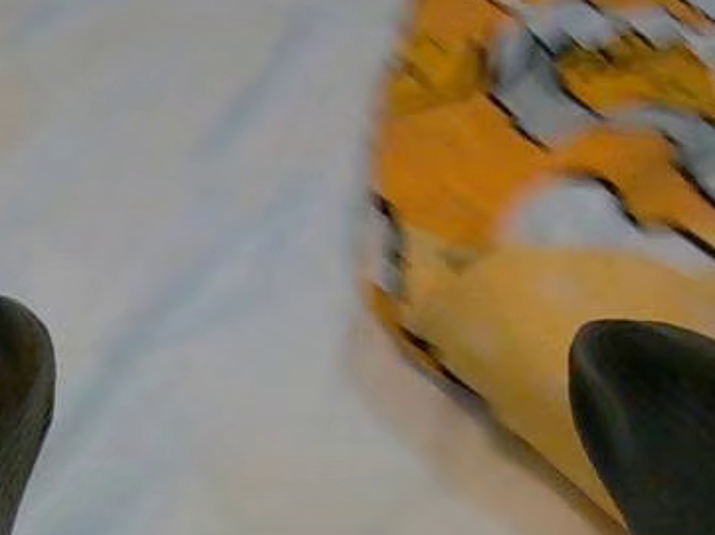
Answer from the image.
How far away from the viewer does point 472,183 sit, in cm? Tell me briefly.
From the lens, point 472,183 is about 36.2 cm away.

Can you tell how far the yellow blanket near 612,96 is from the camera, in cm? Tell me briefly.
The distance from the camera to the yellow blanket near 612,96 is 43.7 cm.

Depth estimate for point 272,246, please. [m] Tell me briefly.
Measured from the camera, point 272,246 is 0.329 m away.

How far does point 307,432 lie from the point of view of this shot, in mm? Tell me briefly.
The camera is separated from point 307,432 by 248 mm.

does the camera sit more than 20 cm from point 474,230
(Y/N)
Y

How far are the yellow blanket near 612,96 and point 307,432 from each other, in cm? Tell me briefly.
The yellow blanket near 612,96 and point 307,432 are 27.7 cm apart.

